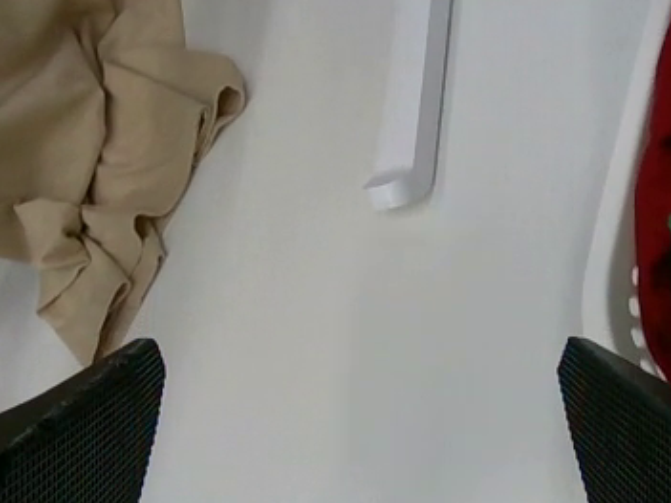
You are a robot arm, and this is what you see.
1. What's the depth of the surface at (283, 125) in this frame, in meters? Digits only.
0.526
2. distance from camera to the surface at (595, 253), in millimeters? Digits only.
263
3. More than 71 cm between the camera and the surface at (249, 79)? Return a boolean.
false
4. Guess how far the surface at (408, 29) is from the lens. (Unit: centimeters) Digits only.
45.1
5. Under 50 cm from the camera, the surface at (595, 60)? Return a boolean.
true
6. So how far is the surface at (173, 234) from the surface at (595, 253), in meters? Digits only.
0.369
